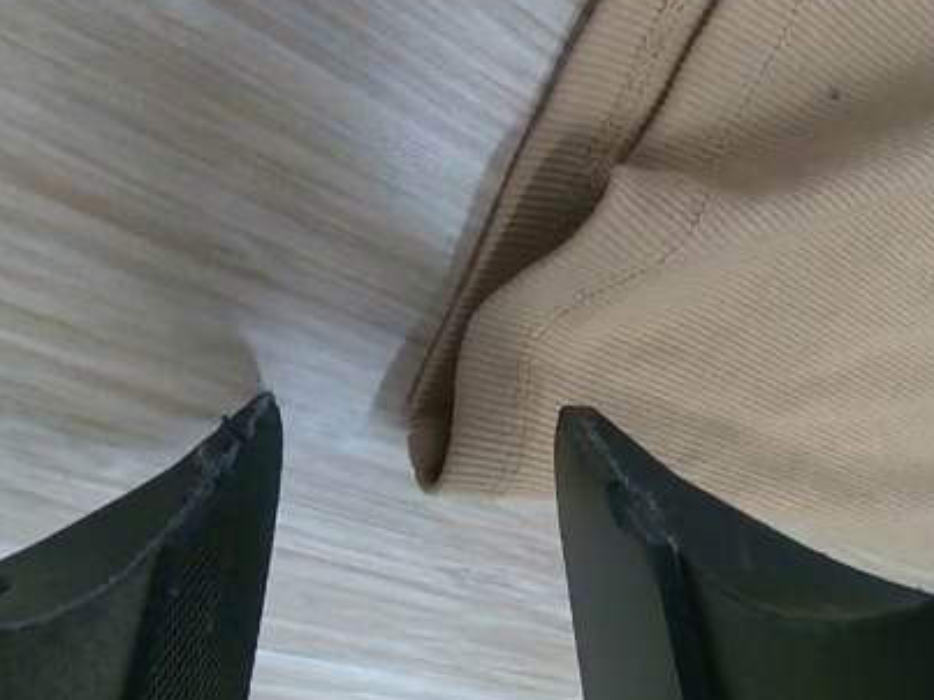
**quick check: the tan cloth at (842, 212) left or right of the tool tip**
right

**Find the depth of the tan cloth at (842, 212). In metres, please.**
0.180m

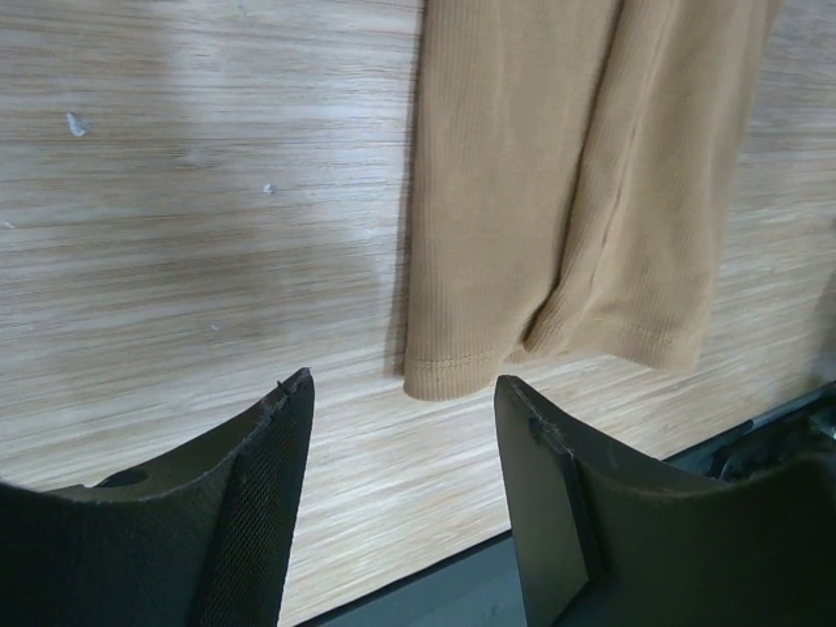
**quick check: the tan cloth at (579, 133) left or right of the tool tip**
right

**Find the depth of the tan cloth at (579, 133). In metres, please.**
0.187m

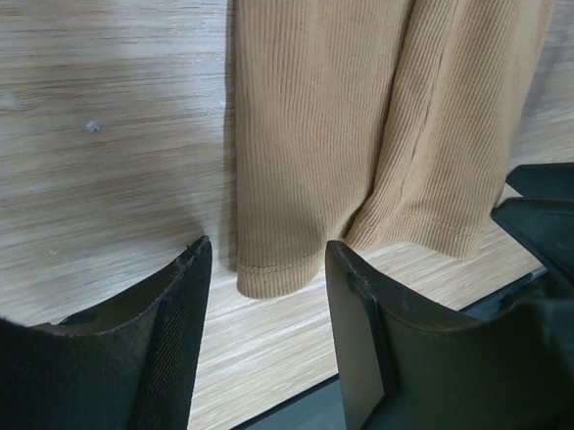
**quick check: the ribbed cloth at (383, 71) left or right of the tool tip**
right

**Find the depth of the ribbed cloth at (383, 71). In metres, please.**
0.153m

